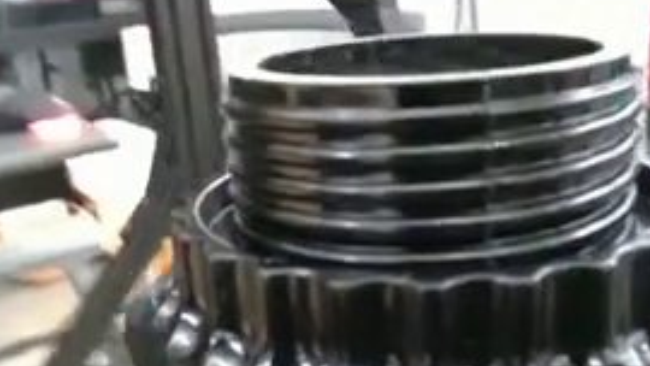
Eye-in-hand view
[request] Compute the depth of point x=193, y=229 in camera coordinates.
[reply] Approximately 3.1 inches
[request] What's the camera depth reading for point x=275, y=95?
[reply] Approximately 2.8 inches
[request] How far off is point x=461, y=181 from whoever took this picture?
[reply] Approximately 2.6 inches
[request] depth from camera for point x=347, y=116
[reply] Approximately 2.7 inches
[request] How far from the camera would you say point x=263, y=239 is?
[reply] Approximately 2.9 inches
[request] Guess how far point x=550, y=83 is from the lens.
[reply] Approximately 2.6 inches
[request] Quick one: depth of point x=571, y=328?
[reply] Approximately 2.6 inches
